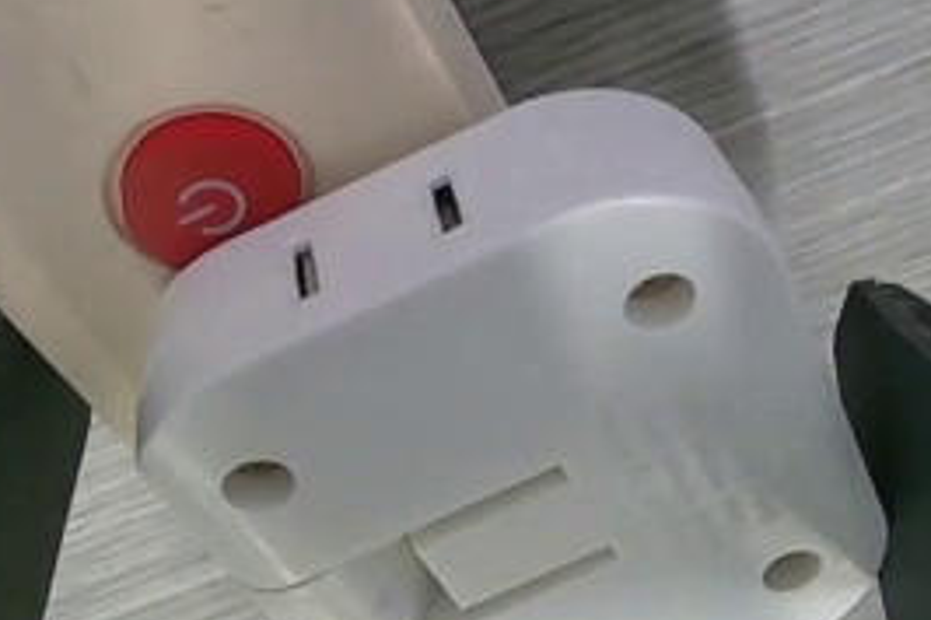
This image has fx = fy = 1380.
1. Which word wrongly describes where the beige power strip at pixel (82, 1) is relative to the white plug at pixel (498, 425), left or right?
right
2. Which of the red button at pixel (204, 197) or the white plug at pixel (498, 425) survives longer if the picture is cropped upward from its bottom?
the red button
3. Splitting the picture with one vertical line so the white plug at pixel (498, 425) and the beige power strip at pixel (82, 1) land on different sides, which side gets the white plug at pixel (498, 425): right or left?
right
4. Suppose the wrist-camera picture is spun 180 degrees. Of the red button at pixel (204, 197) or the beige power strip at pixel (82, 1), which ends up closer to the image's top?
the red button
